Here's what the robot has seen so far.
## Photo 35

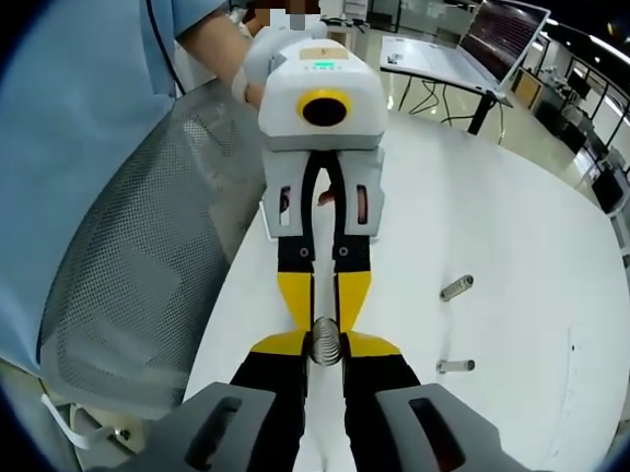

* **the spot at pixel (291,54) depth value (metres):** 0.094
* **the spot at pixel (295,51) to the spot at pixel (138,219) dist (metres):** 0.218
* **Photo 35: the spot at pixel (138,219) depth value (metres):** 0.194
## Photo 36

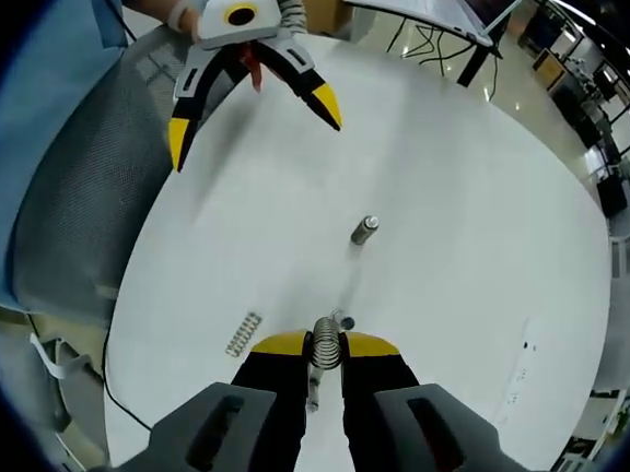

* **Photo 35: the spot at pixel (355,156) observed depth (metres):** 0.148
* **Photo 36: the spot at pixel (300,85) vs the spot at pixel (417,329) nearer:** spot at pixel (300,85)
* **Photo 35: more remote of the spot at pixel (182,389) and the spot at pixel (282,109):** spot at pixel (182,389)
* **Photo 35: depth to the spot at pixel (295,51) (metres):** 0.094
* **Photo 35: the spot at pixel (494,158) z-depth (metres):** 0.391
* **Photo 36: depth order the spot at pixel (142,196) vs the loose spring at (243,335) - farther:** spot at pixel (142,196)
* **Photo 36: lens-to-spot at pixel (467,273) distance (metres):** 0.245
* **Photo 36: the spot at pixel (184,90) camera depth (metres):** 0.156
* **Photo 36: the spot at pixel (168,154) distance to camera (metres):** 0.283
